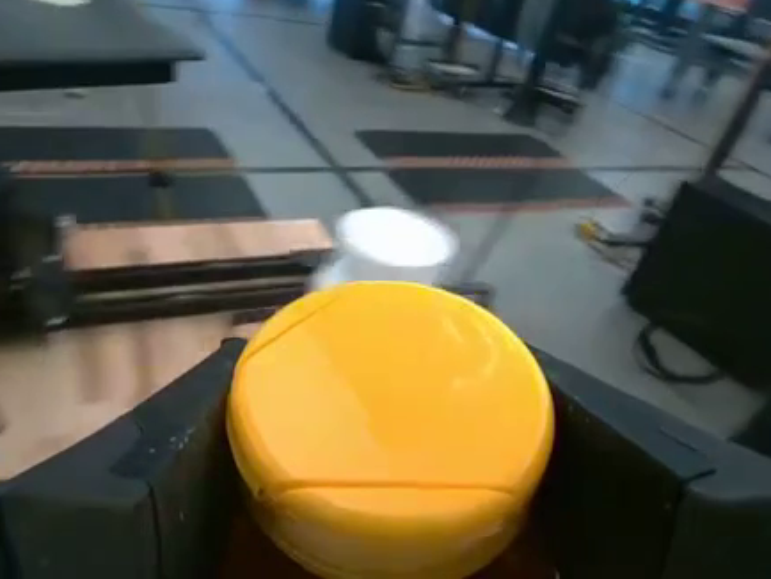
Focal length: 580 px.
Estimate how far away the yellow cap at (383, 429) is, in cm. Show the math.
Actual size ≈ 4.4 cm
Endpoints: (228, 429), (553, 429)
Size in pixels = 553 - 228 = 325 px
Depth = focal length × actual size / size in pixels = 580 × 4.4 / 325 = 7.9 cm
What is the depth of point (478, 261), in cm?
246.4
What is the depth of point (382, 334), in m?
0.090
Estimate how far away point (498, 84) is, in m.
4.416
